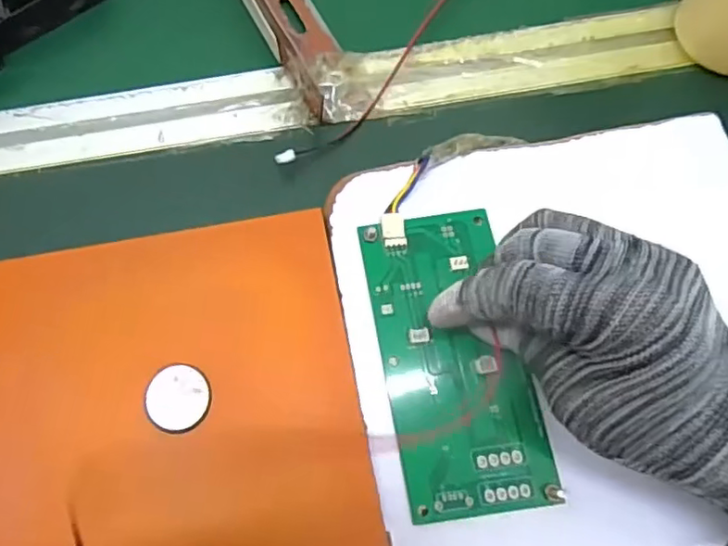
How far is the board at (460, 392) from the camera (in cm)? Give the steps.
Edges: (428, 216), (487, 515)
Real size ≈ 14.1 cm
Size in pixels = √((487 − 428)² + (515 − 216)²) = 305 px
Focal length ≈ 590 px
Depth = focal length × real size / size in pixels = 590 × 14.1 / 305 = 27.3 cm
